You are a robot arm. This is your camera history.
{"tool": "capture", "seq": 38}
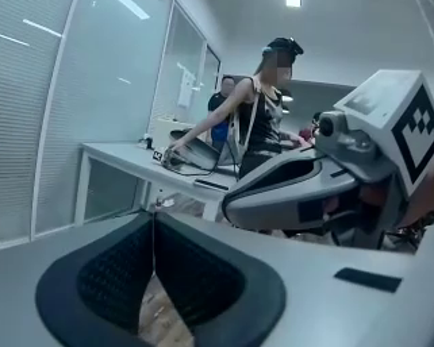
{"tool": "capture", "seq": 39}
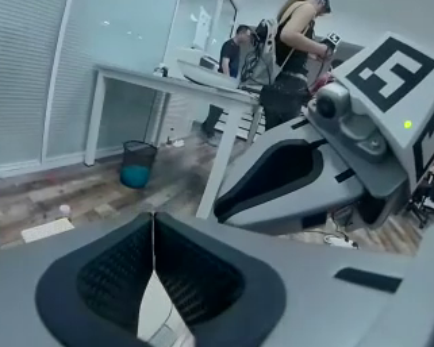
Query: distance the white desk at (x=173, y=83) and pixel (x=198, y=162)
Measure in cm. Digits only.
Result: 120.2
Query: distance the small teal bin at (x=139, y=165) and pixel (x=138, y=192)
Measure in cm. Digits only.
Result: 18.1
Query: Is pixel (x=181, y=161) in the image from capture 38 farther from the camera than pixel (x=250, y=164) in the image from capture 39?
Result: yes
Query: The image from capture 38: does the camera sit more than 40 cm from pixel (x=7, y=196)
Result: yes
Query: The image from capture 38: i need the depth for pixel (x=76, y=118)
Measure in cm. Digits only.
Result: 109.9
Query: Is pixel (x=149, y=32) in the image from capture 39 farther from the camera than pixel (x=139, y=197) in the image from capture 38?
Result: no
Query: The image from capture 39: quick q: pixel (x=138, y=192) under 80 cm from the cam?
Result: no
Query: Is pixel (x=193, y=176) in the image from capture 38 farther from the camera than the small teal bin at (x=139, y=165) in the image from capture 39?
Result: no
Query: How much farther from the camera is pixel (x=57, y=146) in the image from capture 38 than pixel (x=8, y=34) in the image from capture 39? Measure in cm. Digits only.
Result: 56.5
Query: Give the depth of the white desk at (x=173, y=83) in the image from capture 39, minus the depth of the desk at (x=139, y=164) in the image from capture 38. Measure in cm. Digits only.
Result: -17.5
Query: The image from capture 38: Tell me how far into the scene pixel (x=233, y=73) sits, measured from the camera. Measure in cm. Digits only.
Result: 369.8
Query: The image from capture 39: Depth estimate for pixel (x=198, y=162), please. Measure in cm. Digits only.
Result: 206.7
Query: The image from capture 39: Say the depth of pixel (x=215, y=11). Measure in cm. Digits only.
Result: 227.0
